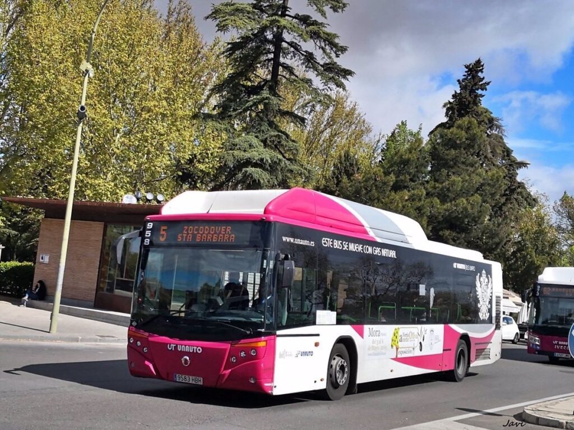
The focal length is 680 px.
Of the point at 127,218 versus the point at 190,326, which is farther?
the point at 127,218

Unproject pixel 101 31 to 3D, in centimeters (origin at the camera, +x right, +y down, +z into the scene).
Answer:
(-899, -890, 3284)

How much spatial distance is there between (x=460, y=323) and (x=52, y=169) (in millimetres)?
24829

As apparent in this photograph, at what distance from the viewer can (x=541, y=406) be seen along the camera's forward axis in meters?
11.1

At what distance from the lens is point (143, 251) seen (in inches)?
408

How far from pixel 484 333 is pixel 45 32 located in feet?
82.8

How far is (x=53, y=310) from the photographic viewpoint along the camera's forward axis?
742 inches

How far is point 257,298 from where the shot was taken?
9234mm

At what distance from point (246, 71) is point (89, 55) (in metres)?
12.0

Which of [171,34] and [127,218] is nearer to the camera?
[127,218]

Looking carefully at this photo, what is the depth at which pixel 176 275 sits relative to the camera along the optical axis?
9859mm

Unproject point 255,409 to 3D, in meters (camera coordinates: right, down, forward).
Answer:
(-0.44, 2.74, 9.53)

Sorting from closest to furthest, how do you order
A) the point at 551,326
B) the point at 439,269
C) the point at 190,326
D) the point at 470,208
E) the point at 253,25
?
1. the point at 190,326
2. the point at 439,269
3. the point at 551,326
4. the point at 253,25
5. the point at 470,208

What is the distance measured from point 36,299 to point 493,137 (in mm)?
35803

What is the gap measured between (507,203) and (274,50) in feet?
85.9

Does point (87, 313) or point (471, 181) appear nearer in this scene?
point (87, 313)

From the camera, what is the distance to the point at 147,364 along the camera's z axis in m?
9.78

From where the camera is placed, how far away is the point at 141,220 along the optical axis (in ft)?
84.9

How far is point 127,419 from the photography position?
25.9 ft

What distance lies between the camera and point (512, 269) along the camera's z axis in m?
47.0

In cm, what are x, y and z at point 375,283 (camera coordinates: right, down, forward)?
(159, 124, 1217)

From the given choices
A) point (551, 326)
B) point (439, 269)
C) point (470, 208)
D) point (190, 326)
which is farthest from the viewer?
point (470, 208)

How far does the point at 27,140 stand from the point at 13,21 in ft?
21.7
